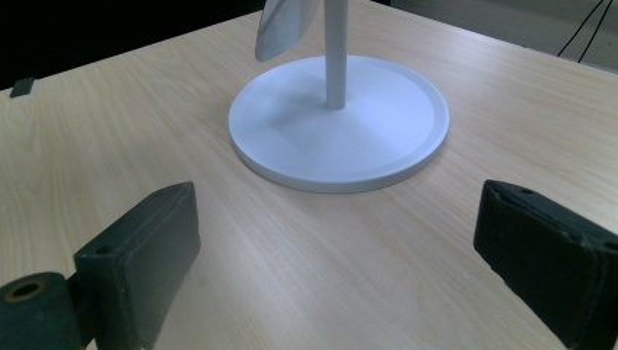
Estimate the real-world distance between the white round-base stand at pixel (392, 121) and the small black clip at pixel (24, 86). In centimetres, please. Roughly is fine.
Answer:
46 centimeters.
